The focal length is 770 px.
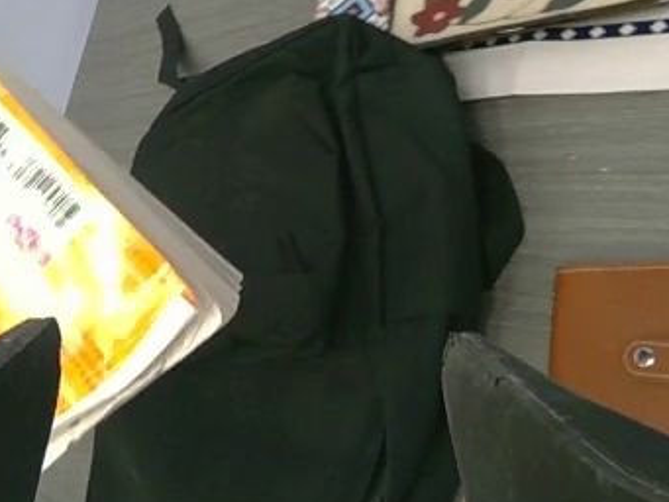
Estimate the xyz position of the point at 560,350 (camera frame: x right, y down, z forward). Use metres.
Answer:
(0.124, 0.055, 0.438)

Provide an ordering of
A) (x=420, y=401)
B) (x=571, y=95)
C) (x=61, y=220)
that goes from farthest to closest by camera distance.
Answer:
(x=571, y=95) > (x=420, y=401) > (x=61, y=220)

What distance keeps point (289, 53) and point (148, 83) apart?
330mm

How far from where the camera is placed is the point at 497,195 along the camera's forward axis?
0.488 m

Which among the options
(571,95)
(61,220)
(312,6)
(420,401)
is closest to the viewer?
(61,220)

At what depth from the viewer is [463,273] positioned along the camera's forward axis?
450 millimetres

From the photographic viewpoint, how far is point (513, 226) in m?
0.481

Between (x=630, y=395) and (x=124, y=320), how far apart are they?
0.875ft

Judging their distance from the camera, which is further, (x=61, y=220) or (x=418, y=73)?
(x=418, y=73)

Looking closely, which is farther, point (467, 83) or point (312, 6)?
point (312, 6)

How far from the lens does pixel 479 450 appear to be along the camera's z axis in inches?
4.84

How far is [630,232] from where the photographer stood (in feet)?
1.452

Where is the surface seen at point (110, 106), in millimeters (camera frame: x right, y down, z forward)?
(-254, -164, 853)

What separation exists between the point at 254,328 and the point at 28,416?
383 mm

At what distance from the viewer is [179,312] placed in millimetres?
268

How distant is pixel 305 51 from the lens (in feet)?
1.712

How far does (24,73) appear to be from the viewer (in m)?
0.940

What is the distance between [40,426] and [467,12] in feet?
1.560

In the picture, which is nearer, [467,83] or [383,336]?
[383,336]

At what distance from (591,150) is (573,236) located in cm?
5.4

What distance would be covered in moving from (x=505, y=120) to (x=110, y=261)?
0.323 meters

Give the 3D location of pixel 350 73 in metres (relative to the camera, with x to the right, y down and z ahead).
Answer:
(0.010, -0.116, 0.503)

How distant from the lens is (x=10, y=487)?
0.370ft
